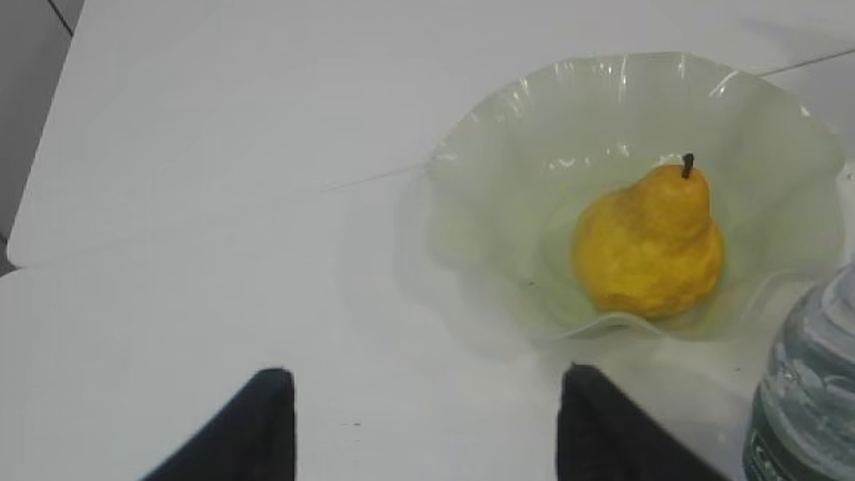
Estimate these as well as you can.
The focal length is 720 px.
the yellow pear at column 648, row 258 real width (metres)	0.068
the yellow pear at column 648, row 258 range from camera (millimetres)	347
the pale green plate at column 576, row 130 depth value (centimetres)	46.9
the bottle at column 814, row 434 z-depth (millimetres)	236
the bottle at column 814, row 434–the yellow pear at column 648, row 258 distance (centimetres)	12.4
